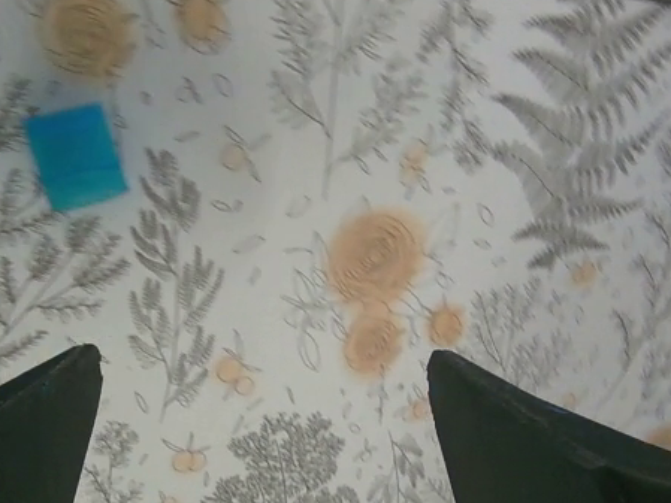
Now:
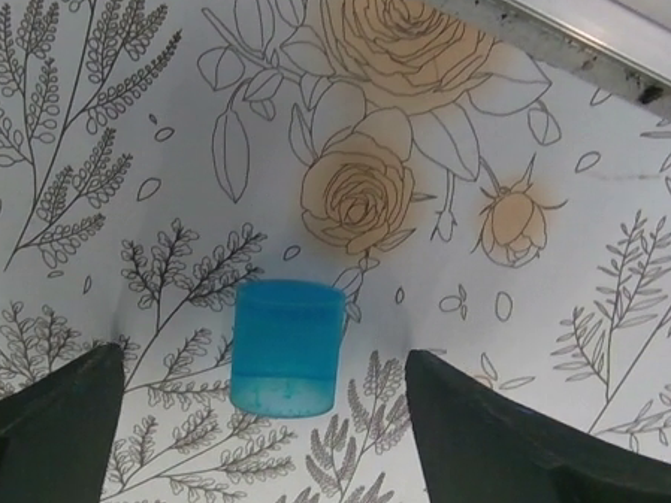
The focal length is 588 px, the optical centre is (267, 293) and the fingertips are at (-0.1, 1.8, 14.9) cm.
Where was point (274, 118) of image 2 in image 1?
out of view
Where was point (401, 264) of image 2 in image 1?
[137, 74]
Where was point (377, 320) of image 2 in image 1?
[138, 122]
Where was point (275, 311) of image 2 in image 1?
[60, 136]
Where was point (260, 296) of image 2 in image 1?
[45, 129]
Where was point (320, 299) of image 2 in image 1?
[90, 118]
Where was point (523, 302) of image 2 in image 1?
[235, 78]
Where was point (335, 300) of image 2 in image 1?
[101, 115]
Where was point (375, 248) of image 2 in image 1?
[113, 66]
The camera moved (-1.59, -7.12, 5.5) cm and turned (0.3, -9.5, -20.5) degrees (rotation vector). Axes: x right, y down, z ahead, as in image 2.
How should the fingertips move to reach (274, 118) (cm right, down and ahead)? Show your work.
Same point in image 1: out of view, so can't triangulate
Depth ≈ 13.0 cm
Right of the camera = (x − centre x) × depth ÷ focal length = (274 − 267) × 13.0 ÷ 588 = 0.2 cm
Down from the camera = (y − centre y) × depth ÷ focal length = (118 − 293) × 13.0 ÷ 588 = -3.9 cm
From the fingertips = (right, down, depth) − fingertips = (0.2, -3.9, 13.0) − (-0.1, 1.8, 14.9) = (0.3, -5.7, -1.9) cm
Would the fingertips close on that exact spot? no
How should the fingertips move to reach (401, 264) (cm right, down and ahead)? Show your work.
Same point in image 1: (137, 74)
Lens distortion: small
Corrected for the turn = (137, 74) rotated by (-0.3, 9.5, 20.5) degrees = (317, 66)
Parallax in y = 66 − 264 = -198 px
Pixels from centre = 66 − 293 = -227 px
Depth = (focal length × move down − pixels from centre × move ahead) ÷ parallax = (588 × (-7.12) − (-227) × 5.5) ÷ (-198) = (-4186.56 − (-1248.5)) ÷ (-198) = -2938.06 ÷ (-198) = 14.8 cm
Right of the camera = (x − centre x) × depth ÷ focal length = (401 − 267) × 14.8 ÷ 588 = 3.4 cm
Down from the camera = (y − centre y) × depth ÷ focal length = (264 − 293) × 14.8 ÷ 588 = -0.7 cm
From the fingertips = (right, down, depth) − fingertips = (3.4, -0.7, 14.8) − (-0.1, 1.8, 14.9) = (3.5, -2.5, -0.1) cm
Would the fingertips close on that exact spot? no
